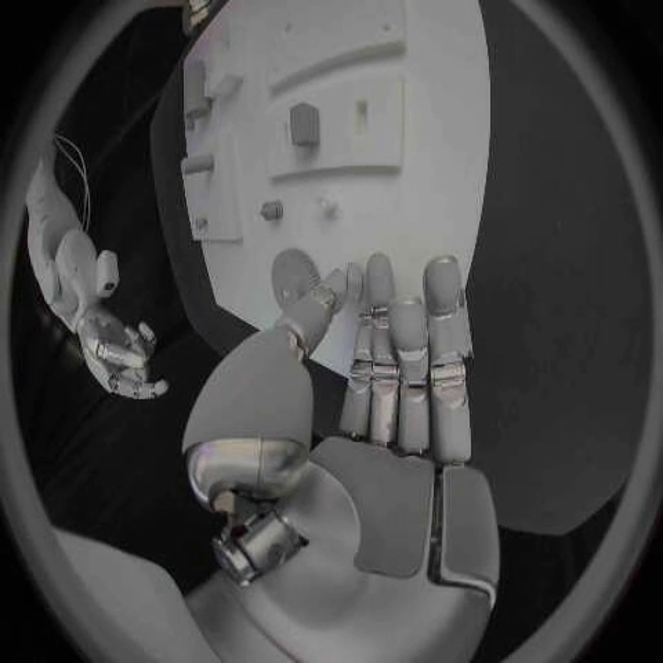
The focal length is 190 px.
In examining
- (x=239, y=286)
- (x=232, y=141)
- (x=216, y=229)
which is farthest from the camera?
(x=239, y=286)

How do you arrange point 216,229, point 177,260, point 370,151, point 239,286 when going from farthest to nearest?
1. point 177,260
2. point 239,286
3. point 216,229
4. point 370,151

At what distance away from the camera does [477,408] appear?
143mm

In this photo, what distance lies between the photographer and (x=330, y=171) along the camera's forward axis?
12.0cm

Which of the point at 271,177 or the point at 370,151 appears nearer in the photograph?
the point at 370,151

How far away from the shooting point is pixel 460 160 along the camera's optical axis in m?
0.077

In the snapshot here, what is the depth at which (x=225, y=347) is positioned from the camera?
0.413 meters

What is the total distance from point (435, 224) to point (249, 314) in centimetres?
25.1

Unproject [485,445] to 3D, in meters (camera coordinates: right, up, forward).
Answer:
(0.168, -0.102, 0.152)

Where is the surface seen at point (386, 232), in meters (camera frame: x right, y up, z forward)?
(0.036, 0.055, 0.121)

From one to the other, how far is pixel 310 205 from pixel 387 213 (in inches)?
2.51

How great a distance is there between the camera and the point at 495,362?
117 millimetres

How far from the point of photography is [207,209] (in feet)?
0.629

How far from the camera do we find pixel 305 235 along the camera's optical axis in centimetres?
15.4

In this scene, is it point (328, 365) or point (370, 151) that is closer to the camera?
point (370, 151)

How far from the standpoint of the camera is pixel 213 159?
150mm

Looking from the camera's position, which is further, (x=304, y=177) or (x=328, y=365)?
(x=328, y=365)

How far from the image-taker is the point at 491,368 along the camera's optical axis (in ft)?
0.397

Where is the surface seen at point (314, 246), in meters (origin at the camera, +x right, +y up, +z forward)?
(-0.017, 0.058, 0.154)

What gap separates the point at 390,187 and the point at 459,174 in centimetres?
4.5

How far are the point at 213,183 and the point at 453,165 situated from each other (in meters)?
0.239

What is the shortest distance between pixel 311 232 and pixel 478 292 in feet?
0.444

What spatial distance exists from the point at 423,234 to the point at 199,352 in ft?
4.856
